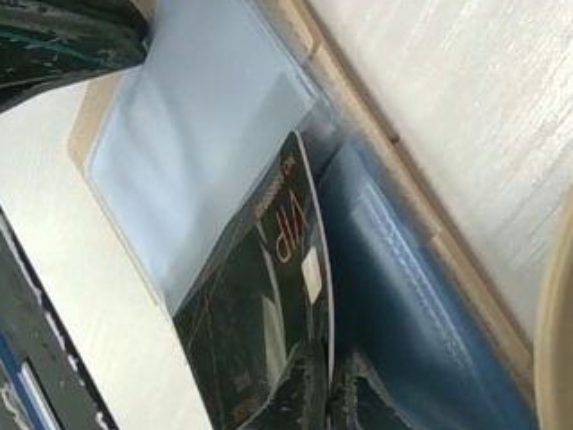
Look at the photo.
Looking at pixel (x=182, y=72) and pixel (x=548, y=67), the camera sits closer to pixel (x=548, y=67).
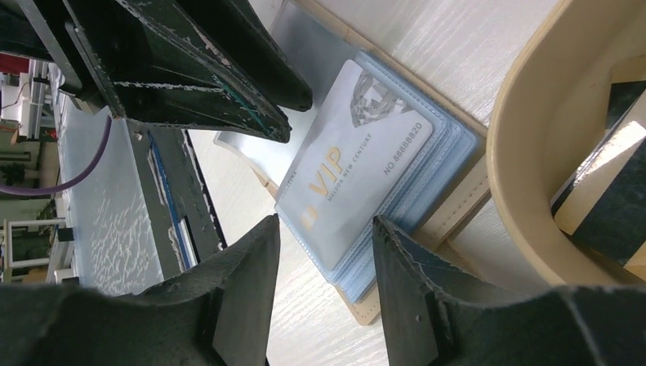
Looking at pixel (x=266, y=303) and pixel (x=24, y=115), the camera sits closer to pixel (x=266, y=303).
